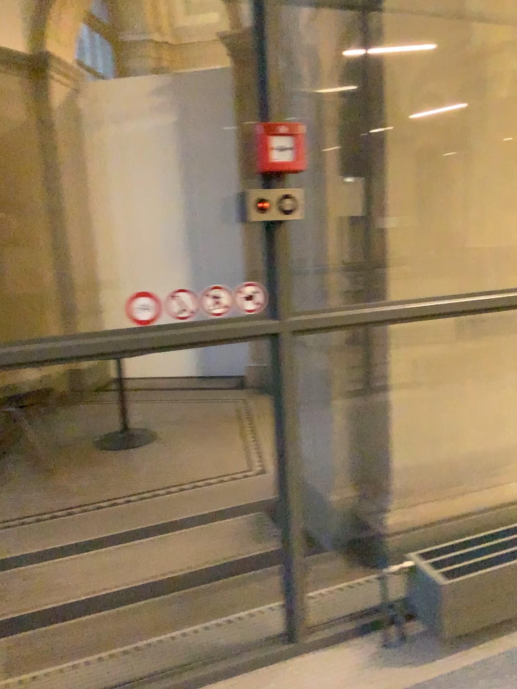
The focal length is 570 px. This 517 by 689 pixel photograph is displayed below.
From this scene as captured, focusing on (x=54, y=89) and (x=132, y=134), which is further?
(x=132, y=134)

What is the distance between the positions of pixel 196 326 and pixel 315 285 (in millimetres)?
929

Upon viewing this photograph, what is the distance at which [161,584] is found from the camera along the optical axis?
7.43 ft

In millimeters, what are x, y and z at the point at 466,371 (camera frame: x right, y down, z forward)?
(962, 159, 2635)

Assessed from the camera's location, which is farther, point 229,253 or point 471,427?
point 471,427

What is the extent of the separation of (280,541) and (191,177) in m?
1.21

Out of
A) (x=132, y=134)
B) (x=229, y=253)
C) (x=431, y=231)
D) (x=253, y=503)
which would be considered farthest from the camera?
(x=431, y=231)

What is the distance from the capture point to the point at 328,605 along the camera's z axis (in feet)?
6.84

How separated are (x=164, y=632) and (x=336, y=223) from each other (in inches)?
68.9

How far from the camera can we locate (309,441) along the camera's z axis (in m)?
2.29

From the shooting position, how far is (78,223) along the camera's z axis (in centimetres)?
156

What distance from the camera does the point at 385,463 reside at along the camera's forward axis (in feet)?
8.28

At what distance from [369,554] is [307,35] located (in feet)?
7.28

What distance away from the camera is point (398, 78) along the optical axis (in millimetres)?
2299

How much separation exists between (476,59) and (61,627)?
2.81 metres

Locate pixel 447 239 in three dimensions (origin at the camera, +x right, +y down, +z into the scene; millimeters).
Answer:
(828, -425, 2494)

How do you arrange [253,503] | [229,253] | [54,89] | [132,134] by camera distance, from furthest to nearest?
[253,503] → [229,253] → [132,134] → [54,89]

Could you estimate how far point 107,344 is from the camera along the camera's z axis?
1.61 metres

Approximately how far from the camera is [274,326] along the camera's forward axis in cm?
181

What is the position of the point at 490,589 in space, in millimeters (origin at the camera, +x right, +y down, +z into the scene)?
(790, 857, 1939)

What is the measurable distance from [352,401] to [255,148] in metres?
1.27

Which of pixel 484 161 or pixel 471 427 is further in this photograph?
pixel 471 427

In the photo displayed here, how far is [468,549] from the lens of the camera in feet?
6.62
